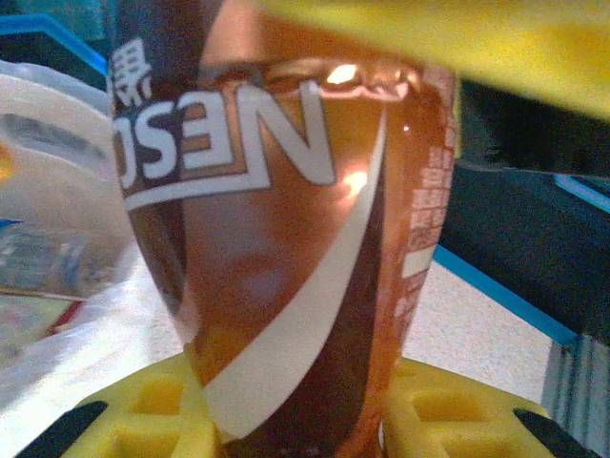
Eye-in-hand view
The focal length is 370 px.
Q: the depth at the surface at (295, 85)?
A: 4.8 centimetres
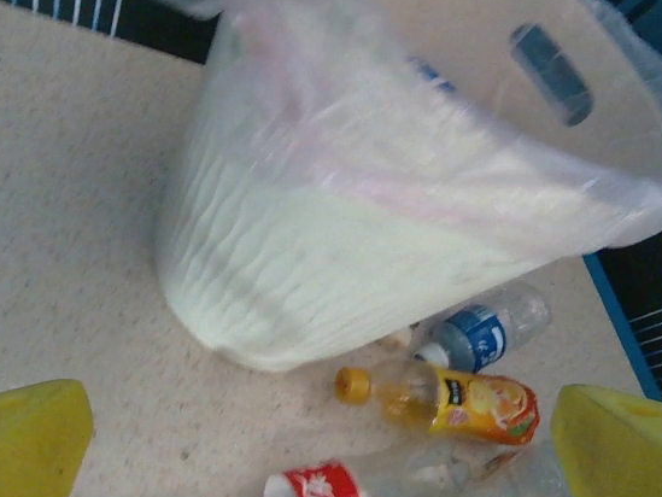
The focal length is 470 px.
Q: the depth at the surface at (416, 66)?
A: 15.0 centimetres
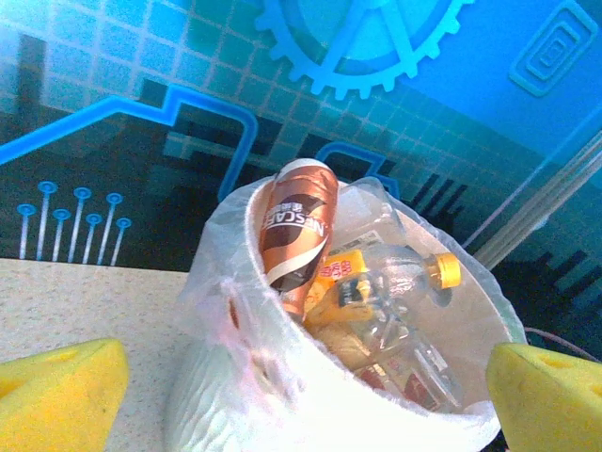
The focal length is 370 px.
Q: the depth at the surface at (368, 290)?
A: 29.2 centimetres
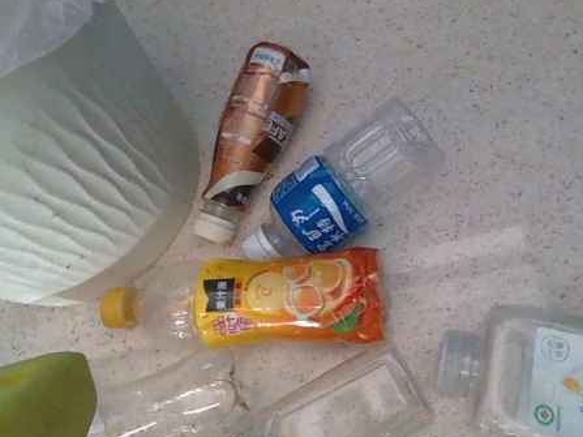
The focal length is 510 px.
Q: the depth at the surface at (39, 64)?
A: 23.9 centimetres
